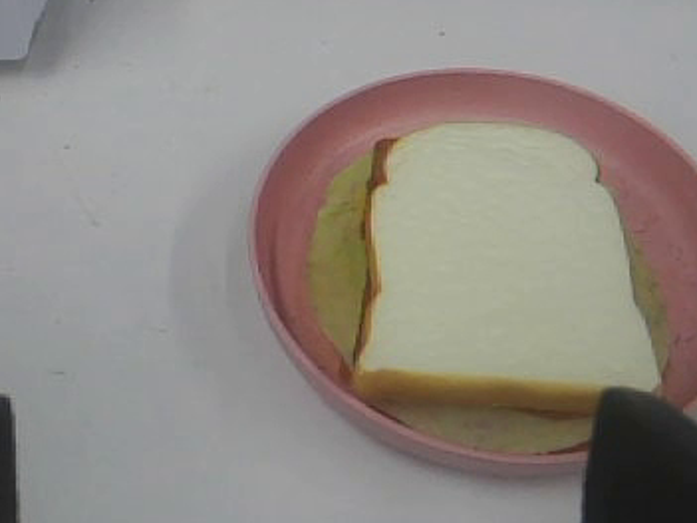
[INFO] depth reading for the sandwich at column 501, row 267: 387 millimetres
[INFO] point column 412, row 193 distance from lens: 408 millimetres
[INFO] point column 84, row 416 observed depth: 396 millimetres
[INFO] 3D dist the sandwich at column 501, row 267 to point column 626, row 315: 49 millimetres
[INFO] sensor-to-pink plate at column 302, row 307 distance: 418 millimetres
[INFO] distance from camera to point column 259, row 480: 382 millimetres
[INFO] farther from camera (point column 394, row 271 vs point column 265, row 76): point column 265, row 76
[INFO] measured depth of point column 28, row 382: 405 millimetres
